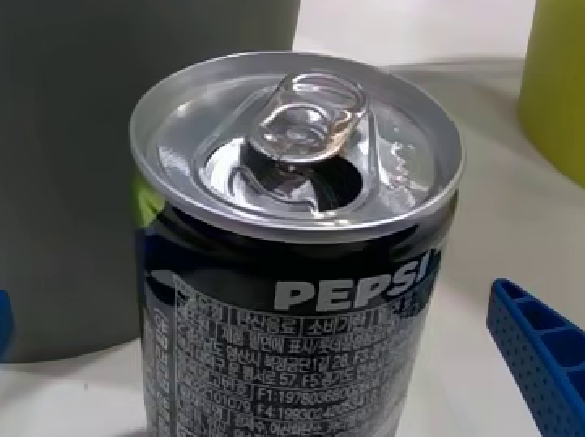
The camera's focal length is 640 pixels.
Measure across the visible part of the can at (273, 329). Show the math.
Real size ≈ 4.6 cm
Opposite edges: (143, 336), (423, 322)
Apparent size = √((423 - 143)² + (336 - 322)²) = 280 px
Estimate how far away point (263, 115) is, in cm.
10.4
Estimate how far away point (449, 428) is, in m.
0.169
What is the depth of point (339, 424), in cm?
10.1
